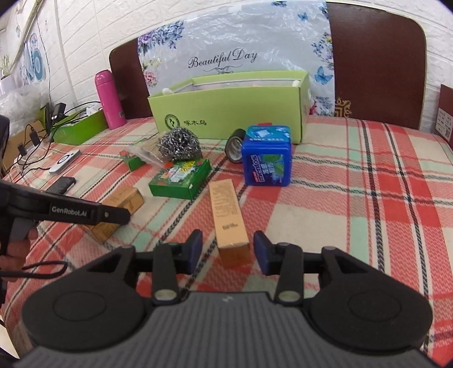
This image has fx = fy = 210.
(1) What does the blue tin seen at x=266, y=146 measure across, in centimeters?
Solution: 5.2 cm
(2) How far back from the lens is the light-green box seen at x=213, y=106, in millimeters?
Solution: Maybe 316 mm.
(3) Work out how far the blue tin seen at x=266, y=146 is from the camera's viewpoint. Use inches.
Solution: Roughly 8.4 in.
